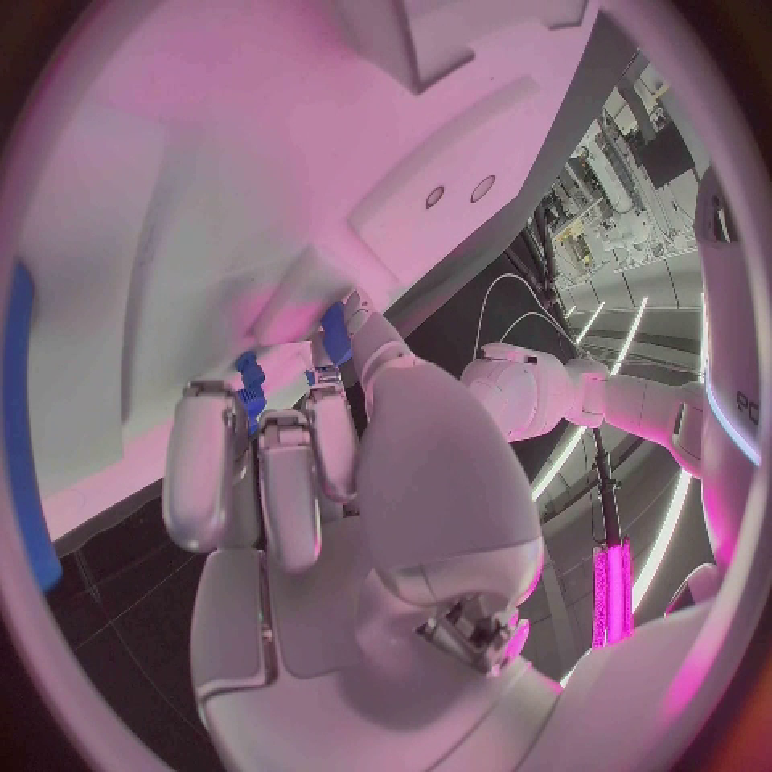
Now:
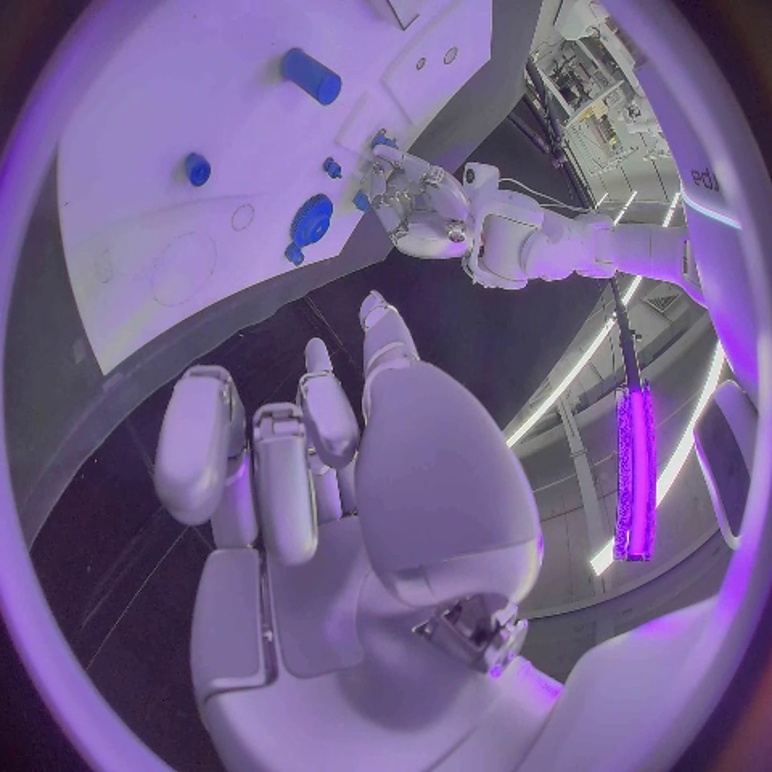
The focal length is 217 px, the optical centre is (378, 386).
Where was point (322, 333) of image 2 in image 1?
hidden
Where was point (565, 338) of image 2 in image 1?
[535, 466]
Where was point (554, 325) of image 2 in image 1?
[525, 455]
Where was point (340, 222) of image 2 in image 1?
[285, 394]
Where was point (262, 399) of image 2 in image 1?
hidden
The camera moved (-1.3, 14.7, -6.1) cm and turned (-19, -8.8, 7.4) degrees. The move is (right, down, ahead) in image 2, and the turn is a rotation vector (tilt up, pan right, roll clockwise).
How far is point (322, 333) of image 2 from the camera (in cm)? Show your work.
Same point in image 1: hidden, so can't triangulate
Depth by eye ≈ 88.3 cm
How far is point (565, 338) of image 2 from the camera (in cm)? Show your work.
Same point in image 1: (535, 466)
Lens distortion: too large to triangulate
Depth by eye ≈ 103.0 cm
